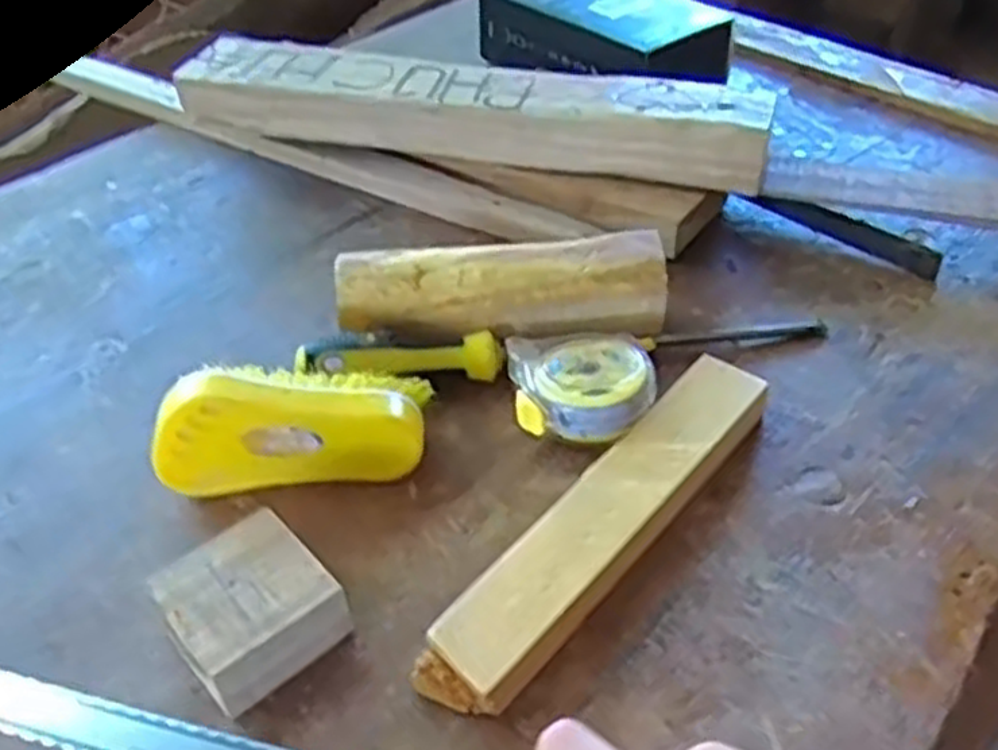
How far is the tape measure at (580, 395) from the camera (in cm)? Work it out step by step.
Edges: (509, 378), (656, 378)
Physical size parallel to the image plane ≈ 7.5 cm
Size in the image = 656 − 509 = 147 px
Focal length ≈ 960 px
Distance = focal length × physical size / size in the image = 960 × 7.5 / 147 = 49.0 cm
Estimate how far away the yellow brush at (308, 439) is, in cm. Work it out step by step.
Edges: (152, 435), (424, 423)
Physical size parallel to the image plane ≈ 13.1 cm
Size in the image = √((424 − 152)² + (435 − 423)²) = 272 px
Distance = focal length × physical size / size in the image = 960 × 13.1 / 272 = 46.2 cm
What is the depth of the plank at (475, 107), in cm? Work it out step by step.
Edges: (173, 73), (767, 145)
Physical size parallel to the image plane ≈ 40.2 cm
Size in the image = √((767 − 173)² + (145 − 73)²) = 598 px
Distance = focal length × physical size / size in the image = 960 × 40.2 / 598 = 64.5 cm
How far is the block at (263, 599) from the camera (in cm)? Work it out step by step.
Edges: (181, 658), (316, 558)
Physical size parallel to the image plane ≈ 7.0 cm
Size in the image = √((316 − 181)² + (658 − 558)²) = 168 px
Distance = focal length × physical size / size in the image = 960 × 7.0 / 168 = 40.0 cm
